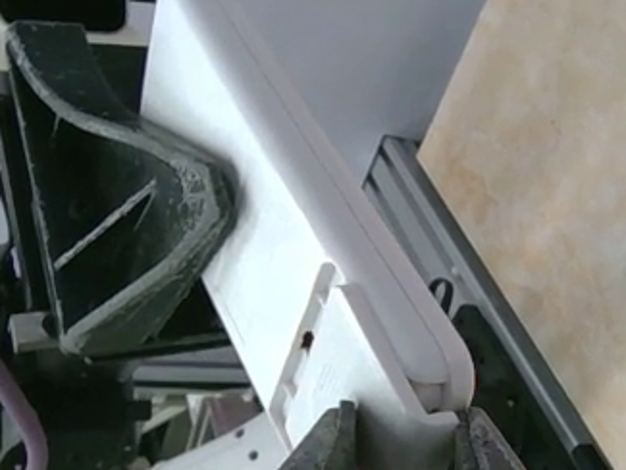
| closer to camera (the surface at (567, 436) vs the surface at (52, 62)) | The surface at (52, 62) |
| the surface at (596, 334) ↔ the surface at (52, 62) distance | 356 mm |
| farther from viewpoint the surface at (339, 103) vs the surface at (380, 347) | The surface at (339, 103) |
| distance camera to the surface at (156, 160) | 201 mm |
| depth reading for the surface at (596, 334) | 486 mm |
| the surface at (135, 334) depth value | 223 mm |
